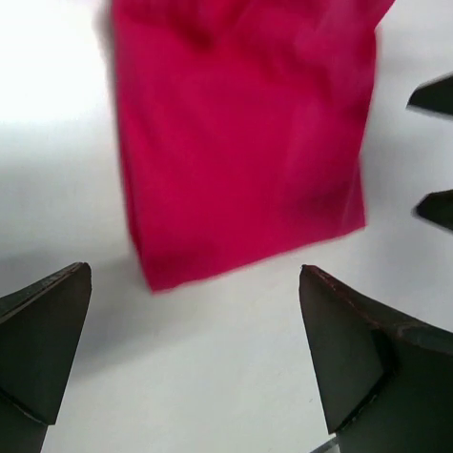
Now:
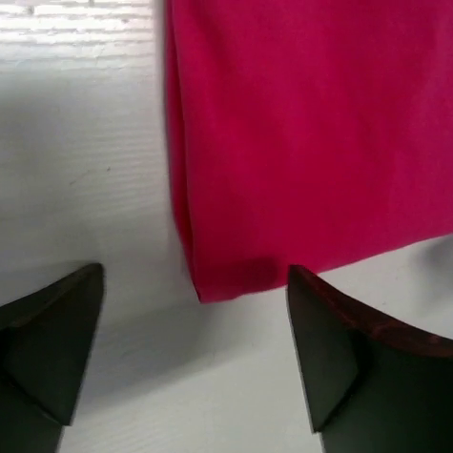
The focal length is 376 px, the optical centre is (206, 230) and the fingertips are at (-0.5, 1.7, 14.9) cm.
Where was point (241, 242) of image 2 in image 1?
[175, 247]
